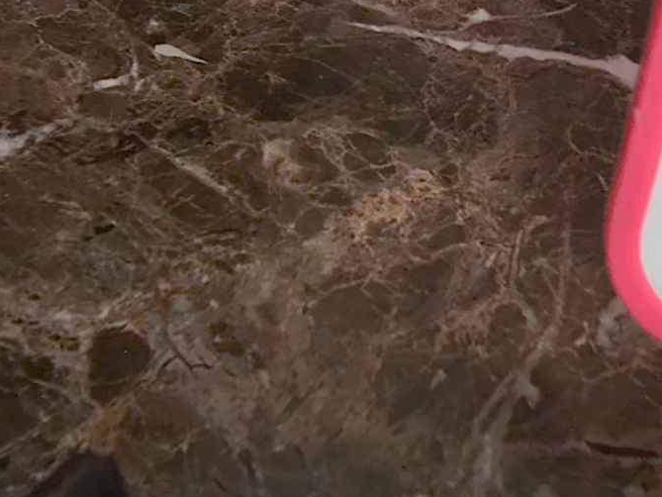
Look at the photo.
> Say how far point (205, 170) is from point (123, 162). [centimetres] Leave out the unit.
2.5
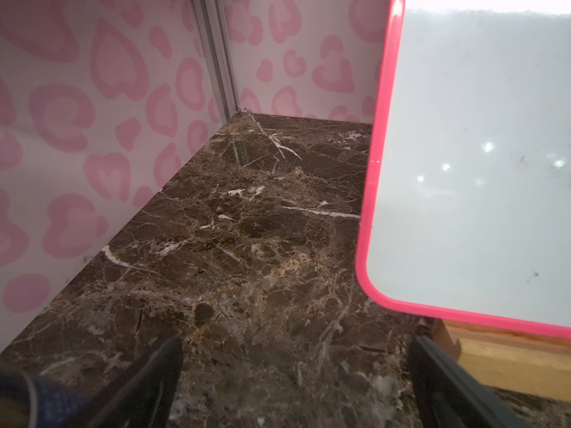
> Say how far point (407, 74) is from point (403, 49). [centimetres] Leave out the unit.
0.8
